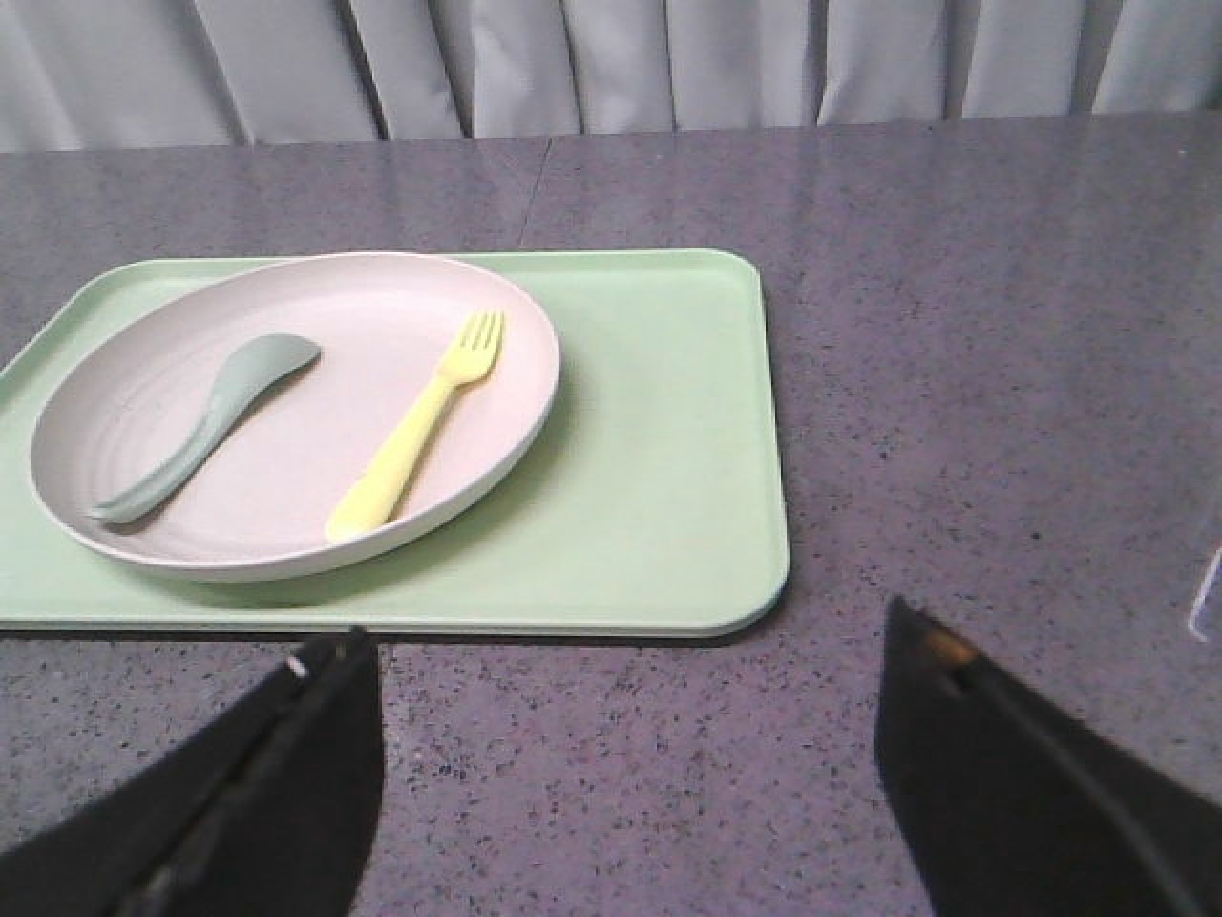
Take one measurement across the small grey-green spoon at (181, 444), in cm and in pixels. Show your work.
Real size ≈ 12.4 cm
Endpoints: (102, 520), (294, 337)
Apparent size = √((294 − 102)² + (520 − 337)²) = 265 px
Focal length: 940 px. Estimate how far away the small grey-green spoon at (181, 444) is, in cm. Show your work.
Depth = focal length × real size ÷ apparent size = 940 × 12.4 ÷ 265 = 44.0 cm
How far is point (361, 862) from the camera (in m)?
0.108
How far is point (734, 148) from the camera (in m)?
0.659
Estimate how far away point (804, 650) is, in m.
0.323
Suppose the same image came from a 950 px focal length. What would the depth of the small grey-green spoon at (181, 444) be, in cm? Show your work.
Depth = focal length × real size ÷ apparent size = 950 × 12.4 ÷ 265 = 44.5 cm
